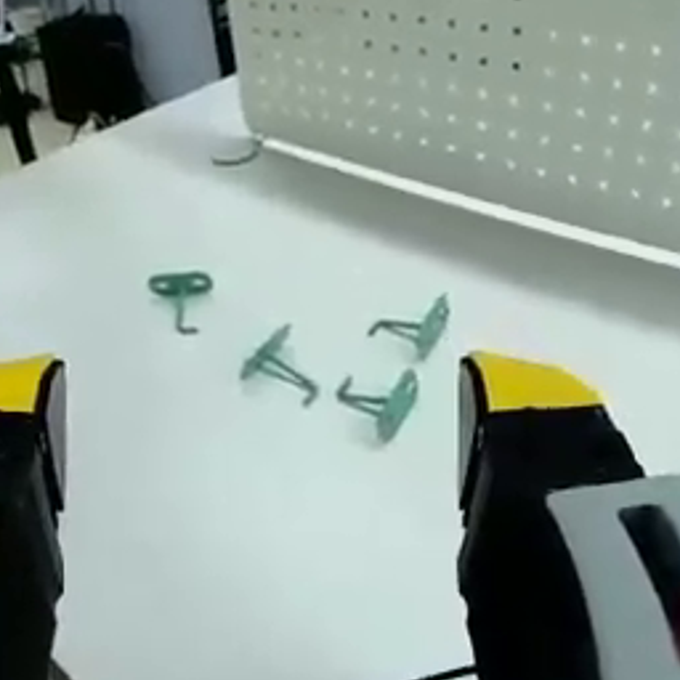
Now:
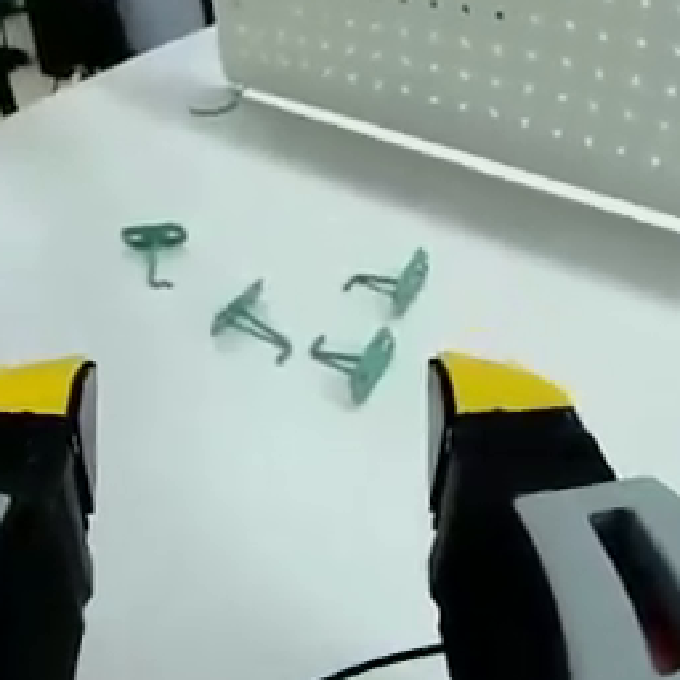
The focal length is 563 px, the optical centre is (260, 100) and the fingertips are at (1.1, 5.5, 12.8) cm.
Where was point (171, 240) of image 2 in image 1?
[197, 288]
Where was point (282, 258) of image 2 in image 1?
[308, 305]
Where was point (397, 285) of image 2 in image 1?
[420, 330]
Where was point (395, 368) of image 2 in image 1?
[419, 408]
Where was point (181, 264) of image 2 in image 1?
[208, 311]
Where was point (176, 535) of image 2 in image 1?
[205, 572]
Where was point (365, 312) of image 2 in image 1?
[389, 355]
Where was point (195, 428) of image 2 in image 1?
[224, 469]
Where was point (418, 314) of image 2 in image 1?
[440, 357]
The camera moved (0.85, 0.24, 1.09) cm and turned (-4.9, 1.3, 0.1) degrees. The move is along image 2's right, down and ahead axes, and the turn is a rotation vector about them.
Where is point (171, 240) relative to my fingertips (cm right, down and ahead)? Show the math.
In image 1: (197, 288)
Lens distortion: small
Corrected for the turn = (197, 288) rotated by (4.9, -1.3, -0.1) degrees = (186, 236)
Parallax in x = 186 − 171 = 15 px
Pixels from centre = 186 − 260 = -74 px
Depth = (focal length × move right − pixels from centre × move ahead) ÷ parallax = (563 × 0.85 − (-74) × 1.09) ÷ 15 = (478.55 − (-80.66)) ÷ 15 = 559.21 ÷ 15 = 37.3 cm
Right of the camera ≈ -6.1 cm
Down from the camera ≈ 9.5 cm
Offset = (right, down, depth) − fingertips = (-6.1, 9.5, 37.3) − (1.1, 5.5, 12.8) = (-7.2, 4.0, 24.5) cm
Between the fingers? no
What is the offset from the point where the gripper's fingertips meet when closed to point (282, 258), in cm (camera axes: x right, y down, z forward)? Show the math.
In image 1: (308, 305)
Lens distortion: too large to triangulate
Estimated depth ≈ 35.4 cm
Right of the camera ≈ 1.4 cm
Down from the camera ≈ 10.2 cm
Offset = (right, down, depth) − fingertips = (1.4, 10.2, 35.4) − (1.1, 5.5, 12.8) = (0.3, 4.7, 22.6) cm
Between the fingers? no
